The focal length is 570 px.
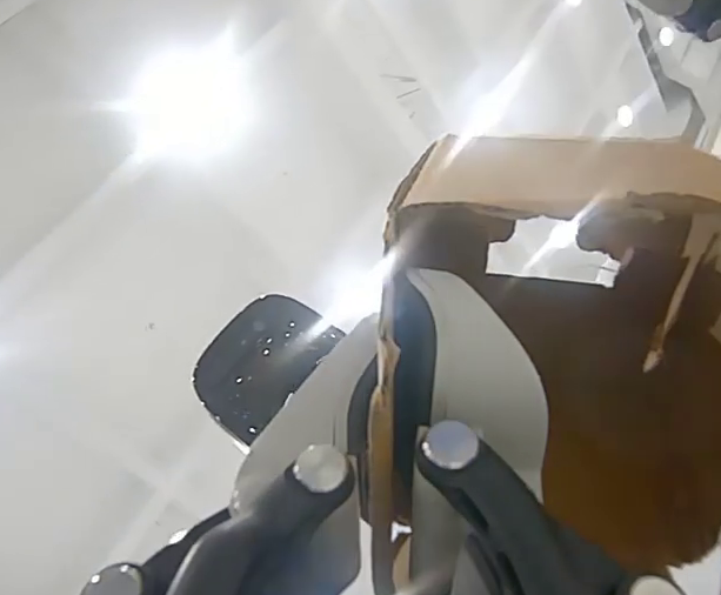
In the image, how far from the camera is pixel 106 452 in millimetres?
4062

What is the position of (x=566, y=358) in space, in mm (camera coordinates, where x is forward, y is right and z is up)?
(160, 62, -17)

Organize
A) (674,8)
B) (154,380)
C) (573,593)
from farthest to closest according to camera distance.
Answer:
(154,380), (674,8), (573,593)

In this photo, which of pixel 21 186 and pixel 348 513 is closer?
pixel 348 513

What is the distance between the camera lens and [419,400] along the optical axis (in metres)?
0.11

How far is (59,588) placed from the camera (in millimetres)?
4076

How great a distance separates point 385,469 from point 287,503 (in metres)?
0.03

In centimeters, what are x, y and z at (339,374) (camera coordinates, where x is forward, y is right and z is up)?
(10.7, -0.2, -1.4)

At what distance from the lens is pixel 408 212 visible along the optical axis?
0.374 ft

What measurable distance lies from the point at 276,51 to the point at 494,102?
6.325ft

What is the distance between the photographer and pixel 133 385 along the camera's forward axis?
13.346 feet

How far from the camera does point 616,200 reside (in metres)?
0.10

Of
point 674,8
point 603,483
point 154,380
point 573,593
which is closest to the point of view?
point 573,593

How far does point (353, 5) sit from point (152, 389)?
3251mm

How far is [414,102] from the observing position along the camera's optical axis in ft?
15.03

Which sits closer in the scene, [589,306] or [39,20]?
[589,306]

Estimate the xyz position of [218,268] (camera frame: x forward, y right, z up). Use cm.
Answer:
(418.9, -98.4, 23.6)

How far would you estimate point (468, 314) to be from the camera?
0.348ft

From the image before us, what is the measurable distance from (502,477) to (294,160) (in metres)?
4.37

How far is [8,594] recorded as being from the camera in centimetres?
395.4

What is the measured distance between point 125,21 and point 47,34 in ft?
1.62

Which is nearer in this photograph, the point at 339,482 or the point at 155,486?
the point at 339,482

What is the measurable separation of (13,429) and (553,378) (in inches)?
175.21
